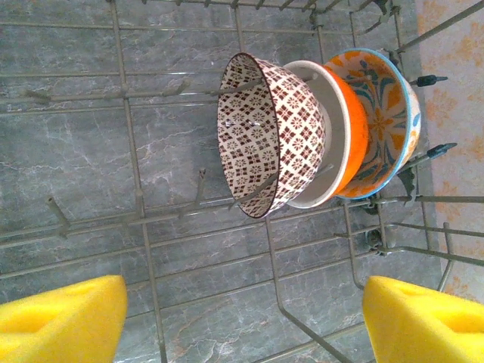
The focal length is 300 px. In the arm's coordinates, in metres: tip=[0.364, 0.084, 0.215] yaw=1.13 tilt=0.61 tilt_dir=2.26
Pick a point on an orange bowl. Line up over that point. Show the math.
Orange bowl: pixel (356, 134)
Going straight down, the gripper lands at: (185, 234)
Gap right in the image ~ 0.100 m
Gap up in the image ~ 0.074 m
Image right, in the arm's axes = (cos(yaw), sin(yaw)) = (cos(1.13), sin(1.13)) = (0.427, 0.904)
Image up, in the arm's axes = (-sin(yaw), cos(yaw)) = (-0.904, 0.427)
Move = gap right * image right + gap up * image up = 0.100 * (0.427, 0.904) + 0.074 * (-0.904, 0.427) = (-0.024, 0.122) m
New position = tip + move = (0.364, 0.084) + (-0.024, 0.122) = (0.340, 0.206) m
Distance to move = sqrt((-0.024)**2 + 0.122**2) = 0.124 m
Lined up before moving (within 0.02 m)? 0.124 >= 0.02, so no
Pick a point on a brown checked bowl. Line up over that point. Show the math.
Brown checked bowl: pixel (261, 136)
Going straight down, the gripper lands at: (185, 234)
Gap right in the image ~ 0.063 m
Gap up in the image ~ 0.089 m
Image right, in the arm's axes = (cos(yaw), sin(yaw)) = (cos(1.13), sin(1.13)) = (0.427, 0.904)
Image up, in the arm's axes = (-sin(yaw), cos(yaw)) = (-0.904, 0.427)
Move = gap right * image right + gap up * image up = 0.063 * (0.427, 0.904) + 0.089 * (-0.904, 0.427) = (-0.054, 0.095) m
New position = tip + move = (0.364, 0.084) + (-0.054, 0.095) = (0.310, 0.179) m
Distance to move = sqrt((-0.054)**2 + 0.095**2) = 0.109 m
Lined up before moving (within 0.02 m)? 0.109 >= 0.02, so no
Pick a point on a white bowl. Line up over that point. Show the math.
White bowl: pixel (327, 106)
Going straight down, the gripper lands at: (185, 234)
Gap right in the image ~ 0.086 m
Gap up in the image ~ 0.097 m
Image right, in the arm's axes = (cos(yaw), sin(yaw)) = (cos(1.13), sin(1.13)) = (0.427, 0.904)
Image up, in the arm's axes = (-sin(yaw), cos(yaw)) = (-0.904, 0.427)
Move = gap right * image right + gap up * image up = 0.086 * (0.427, 0.904) + 0.097 * (-0.904, 0.427) = (-0.051, 0.119) m
New position = tip + move = (0.364, 0.084) + (-0.051, 0.119) = (0.313, 0.203) m
Distance to move = sqrt((-0.051)**2 + 0.119**2) = 0.129 m
Lined up before moving (within 0.02 m)? 0.129 >= 0.02, so no
